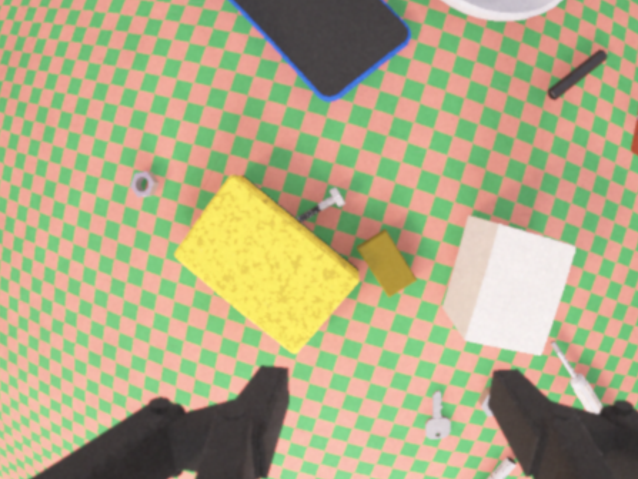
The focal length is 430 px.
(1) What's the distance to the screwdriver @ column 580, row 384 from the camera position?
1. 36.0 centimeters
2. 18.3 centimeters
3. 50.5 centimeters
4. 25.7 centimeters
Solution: 4.
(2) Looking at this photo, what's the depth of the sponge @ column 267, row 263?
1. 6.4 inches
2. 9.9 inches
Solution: 2.
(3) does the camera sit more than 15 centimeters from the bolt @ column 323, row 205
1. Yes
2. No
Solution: 1.
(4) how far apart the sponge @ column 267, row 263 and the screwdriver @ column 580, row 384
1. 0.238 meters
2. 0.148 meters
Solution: 1.
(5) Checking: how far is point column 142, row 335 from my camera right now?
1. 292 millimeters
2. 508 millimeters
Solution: 1.
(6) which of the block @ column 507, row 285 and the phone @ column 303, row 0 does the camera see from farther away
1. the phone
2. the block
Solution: 1.
